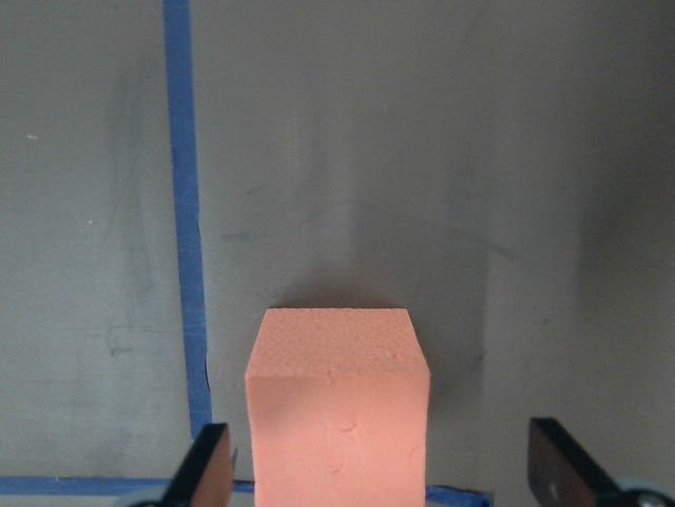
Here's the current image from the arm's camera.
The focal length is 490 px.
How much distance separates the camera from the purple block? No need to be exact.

not in view

From this vantage point, how far off is the block? No need to be exact.

0.15 meters

